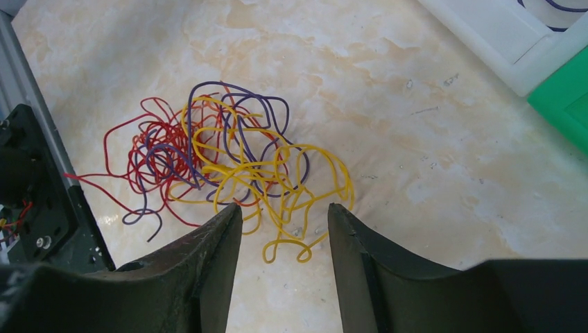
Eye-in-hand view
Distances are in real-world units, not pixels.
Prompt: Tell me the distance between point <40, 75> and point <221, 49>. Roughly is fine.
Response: approximately 282mm

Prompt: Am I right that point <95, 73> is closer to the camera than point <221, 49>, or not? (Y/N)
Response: N

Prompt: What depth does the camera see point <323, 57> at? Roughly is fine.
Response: approximately 233mm

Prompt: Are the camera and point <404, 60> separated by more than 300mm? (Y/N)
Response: N

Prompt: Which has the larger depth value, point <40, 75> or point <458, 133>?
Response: point <40, 75>

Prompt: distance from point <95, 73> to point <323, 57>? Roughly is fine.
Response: approximately 273mm

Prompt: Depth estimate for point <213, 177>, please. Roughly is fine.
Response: approximately 251mm

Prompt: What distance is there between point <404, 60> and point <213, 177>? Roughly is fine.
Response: approximately 172mm

